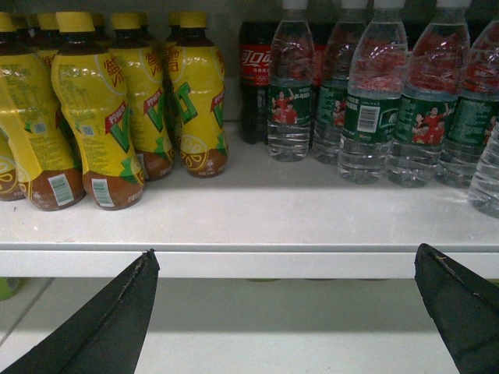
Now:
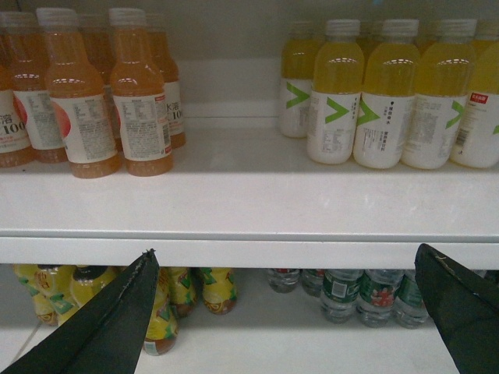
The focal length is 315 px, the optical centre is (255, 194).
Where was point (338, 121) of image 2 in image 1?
out of view
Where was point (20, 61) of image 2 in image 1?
out of view
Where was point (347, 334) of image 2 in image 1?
[377, 193]
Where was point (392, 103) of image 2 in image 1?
out of view
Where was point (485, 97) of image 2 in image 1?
out of view
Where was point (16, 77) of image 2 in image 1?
out of view
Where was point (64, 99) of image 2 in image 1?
out of view
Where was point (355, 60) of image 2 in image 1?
out of view
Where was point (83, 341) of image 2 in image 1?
on the gripper
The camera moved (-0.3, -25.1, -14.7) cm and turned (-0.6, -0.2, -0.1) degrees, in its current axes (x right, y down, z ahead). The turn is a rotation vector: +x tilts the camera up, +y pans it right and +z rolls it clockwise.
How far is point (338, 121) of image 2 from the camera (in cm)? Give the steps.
In image 1: out of view, so can't triangulate
Depth ≈ 40.7 cm
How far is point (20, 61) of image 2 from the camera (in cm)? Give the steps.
In image 1: out of view, so can't triangulate
Depth ≈ 40.3 cm
